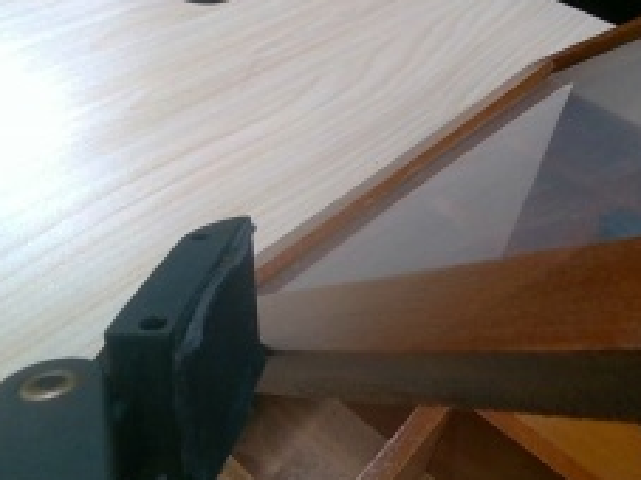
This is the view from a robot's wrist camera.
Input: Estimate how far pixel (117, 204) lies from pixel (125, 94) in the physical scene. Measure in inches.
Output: 3.7 inches
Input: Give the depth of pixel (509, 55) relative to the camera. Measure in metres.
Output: 0.451 metres
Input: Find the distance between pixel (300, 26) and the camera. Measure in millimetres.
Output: 443 millimetres
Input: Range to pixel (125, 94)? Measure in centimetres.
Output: 36.1 centimetres
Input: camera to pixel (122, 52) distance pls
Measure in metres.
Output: 0.393 metres
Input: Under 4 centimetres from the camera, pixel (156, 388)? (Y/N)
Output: N
